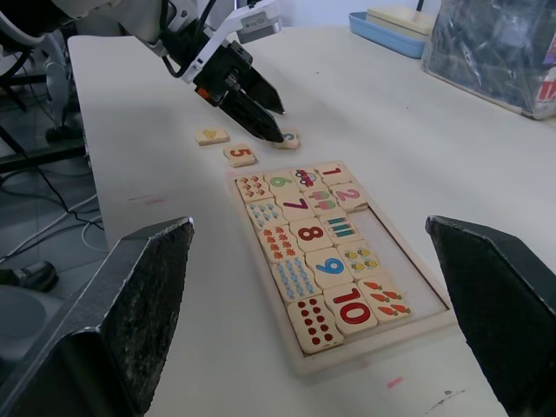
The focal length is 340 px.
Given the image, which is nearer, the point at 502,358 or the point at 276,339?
the point at 502,358

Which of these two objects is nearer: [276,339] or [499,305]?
[499,305]

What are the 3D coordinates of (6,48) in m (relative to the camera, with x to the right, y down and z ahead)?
(-0.248, -0.143, 0.303)

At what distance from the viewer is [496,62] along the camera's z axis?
1.671 feet

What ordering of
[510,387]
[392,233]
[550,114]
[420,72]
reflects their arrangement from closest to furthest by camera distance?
[510,387] < [392,233] < [550,114] < [420,72]

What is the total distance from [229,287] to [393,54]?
2.113 feet

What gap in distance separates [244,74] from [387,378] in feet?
1.032

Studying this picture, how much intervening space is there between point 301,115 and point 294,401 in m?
0.351

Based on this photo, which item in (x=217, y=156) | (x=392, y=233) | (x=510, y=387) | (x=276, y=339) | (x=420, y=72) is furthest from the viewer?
(x=420, y=72)

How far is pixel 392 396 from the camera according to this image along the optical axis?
0.630 feet

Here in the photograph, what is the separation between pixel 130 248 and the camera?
7.1 centimetres

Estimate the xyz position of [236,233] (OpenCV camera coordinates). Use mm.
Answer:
(-35, 23, 281)

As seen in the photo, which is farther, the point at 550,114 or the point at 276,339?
the point at 550,114

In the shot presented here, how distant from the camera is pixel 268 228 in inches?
11.18

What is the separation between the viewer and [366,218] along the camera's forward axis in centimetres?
30.5

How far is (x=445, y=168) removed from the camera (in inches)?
14.96

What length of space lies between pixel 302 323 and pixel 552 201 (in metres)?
0.307

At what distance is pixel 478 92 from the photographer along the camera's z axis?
545 millimetres

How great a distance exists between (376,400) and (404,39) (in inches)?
27.31

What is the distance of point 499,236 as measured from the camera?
75 millimetres

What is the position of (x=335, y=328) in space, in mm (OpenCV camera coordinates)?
(37, 80, 217)

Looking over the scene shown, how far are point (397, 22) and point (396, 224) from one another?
58.9 cm

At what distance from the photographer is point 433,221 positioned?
9.5 centimetres
